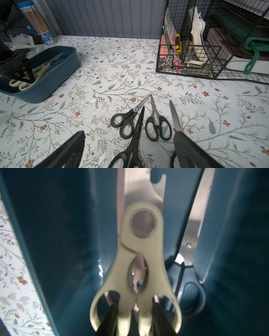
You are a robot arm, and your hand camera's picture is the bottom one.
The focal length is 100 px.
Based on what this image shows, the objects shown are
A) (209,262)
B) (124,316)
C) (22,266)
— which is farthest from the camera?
(22,266)

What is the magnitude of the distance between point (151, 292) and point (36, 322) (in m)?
0.292

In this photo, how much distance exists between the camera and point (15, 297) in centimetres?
19.8

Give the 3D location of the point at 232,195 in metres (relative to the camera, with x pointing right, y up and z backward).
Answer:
(0.078, 0.042, -0.080)

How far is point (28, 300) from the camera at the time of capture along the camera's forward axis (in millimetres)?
194

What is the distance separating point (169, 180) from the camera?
8.5 centimetres

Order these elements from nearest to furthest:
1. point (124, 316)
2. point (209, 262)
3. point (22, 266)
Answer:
point (124, 316)
point (209, 262)
point (22, 266)

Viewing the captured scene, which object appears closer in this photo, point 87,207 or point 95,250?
point 87,207

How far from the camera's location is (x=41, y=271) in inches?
2.61

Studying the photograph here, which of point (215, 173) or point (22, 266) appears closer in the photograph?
point (215, 173)

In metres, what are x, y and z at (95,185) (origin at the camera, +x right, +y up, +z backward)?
(-0.039, 0.061, -0.097)

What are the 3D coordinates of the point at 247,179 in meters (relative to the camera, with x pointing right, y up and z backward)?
(0.084, 0.051, -0.075)

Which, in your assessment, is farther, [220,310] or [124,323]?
[220,310]

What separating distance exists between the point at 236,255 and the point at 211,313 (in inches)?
2.72

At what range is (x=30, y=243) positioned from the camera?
60 mm

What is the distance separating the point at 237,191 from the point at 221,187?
1.2 centimetres

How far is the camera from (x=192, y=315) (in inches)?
5.10

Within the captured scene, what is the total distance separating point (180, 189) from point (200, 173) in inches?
0.68

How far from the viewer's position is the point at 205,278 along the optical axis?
116 mm

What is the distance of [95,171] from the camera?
93mm

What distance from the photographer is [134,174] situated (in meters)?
0.086

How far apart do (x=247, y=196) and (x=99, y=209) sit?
0.420 feet
